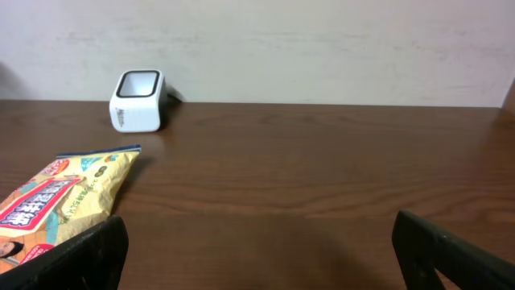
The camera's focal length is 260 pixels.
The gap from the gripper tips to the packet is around 29.3 cm.
